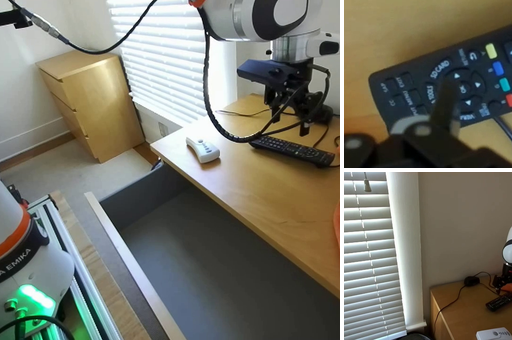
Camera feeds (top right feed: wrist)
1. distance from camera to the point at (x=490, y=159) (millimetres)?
94 millimetres or so.
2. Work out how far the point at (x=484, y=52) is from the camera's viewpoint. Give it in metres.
The point at (x=484, y=52) sits about 0.211 metres away.
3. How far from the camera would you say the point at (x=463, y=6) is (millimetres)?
Roughly 231 millimetres from the viewpoint.
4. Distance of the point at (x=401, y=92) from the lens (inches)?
It's roughly 9.0 inches from the lens.
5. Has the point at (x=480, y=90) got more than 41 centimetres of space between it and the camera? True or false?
False.
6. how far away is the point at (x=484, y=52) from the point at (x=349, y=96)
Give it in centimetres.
Close to 10.9 centimetres.
